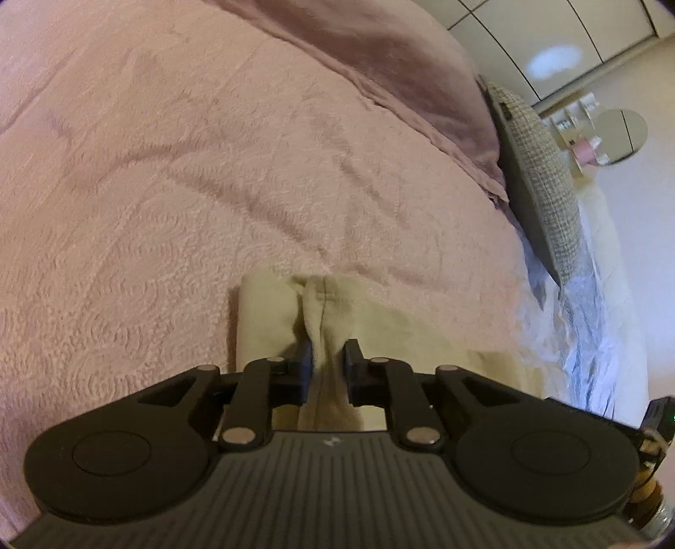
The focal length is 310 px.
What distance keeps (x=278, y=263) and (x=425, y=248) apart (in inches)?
6.91

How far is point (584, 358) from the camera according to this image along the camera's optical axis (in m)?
0.62

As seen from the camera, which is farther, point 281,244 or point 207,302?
point 281,244

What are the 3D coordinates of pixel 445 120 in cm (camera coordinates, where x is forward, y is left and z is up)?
(43.0, -17.8, 23.7)

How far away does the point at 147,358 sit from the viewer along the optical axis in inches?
5.09

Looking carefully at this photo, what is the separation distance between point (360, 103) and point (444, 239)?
0.20 meters

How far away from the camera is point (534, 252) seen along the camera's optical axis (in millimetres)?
539

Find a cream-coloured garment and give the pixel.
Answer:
(422, 334)

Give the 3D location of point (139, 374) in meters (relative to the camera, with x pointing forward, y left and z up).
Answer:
(0.123, 0.091, -0.048)

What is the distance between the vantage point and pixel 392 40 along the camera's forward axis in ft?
1.08

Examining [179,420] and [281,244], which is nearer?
[179,420]

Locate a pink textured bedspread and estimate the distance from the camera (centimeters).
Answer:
(168, 190), 17.2 centimeters

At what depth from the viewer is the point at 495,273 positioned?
412 millimetres

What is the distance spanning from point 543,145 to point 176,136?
582mm

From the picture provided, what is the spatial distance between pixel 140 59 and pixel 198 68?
0.05m

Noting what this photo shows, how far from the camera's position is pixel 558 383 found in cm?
46.8

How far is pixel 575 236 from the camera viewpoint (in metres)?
0.48

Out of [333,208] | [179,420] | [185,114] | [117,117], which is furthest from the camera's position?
[333,208]

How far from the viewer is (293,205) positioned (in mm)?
232
